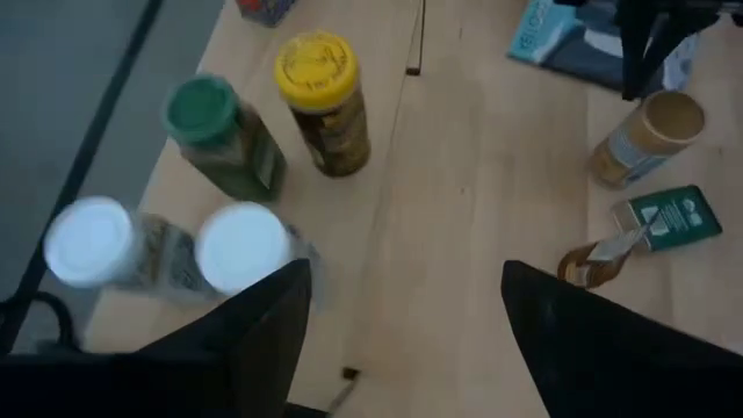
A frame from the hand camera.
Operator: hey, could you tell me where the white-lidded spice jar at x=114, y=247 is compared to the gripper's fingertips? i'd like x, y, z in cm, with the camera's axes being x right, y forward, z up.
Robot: -13.9, 7.5, 0.2
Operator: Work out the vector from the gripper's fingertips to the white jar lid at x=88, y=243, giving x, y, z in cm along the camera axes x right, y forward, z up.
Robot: -15.2, 7.6, 0.4
